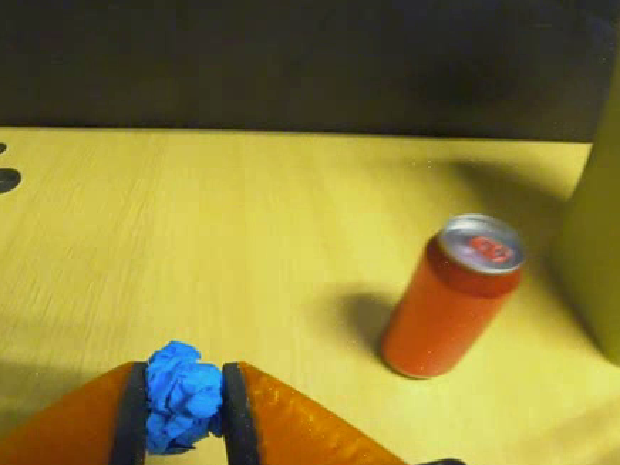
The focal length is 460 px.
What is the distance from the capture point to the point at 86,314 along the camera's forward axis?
288 mm

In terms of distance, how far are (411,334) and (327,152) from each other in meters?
0.317

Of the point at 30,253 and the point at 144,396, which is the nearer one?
the point at 144,396

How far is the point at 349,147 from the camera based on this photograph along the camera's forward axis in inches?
21.83

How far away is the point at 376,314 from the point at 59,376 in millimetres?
228

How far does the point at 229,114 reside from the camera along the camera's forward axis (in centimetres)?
49.5

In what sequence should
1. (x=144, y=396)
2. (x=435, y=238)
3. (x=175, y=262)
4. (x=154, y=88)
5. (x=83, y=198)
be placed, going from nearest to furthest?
(x=144, y=396) < (x=435, y=238) < (x=175, y=262) < (x=83, y=198) < (x=154, y=88)

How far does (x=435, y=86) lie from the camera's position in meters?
0.490

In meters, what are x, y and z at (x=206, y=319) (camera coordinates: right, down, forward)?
(-0.069, 0.070, 0.310)

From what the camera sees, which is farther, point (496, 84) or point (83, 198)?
point (496, 84)

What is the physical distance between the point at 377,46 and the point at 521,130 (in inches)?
10.05

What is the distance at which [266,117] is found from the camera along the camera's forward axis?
0.510 m

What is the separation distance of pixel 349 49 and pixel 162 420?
429mm

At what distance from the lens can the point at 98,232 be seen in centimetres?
36.0

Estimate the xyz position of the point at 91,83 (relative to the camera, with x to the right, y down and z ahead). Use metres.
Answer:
(-0.229, -0.181, 0.421)

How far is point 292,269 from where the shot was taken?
1.208 ft

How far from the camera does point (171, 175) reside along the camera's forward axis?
1.475 feet

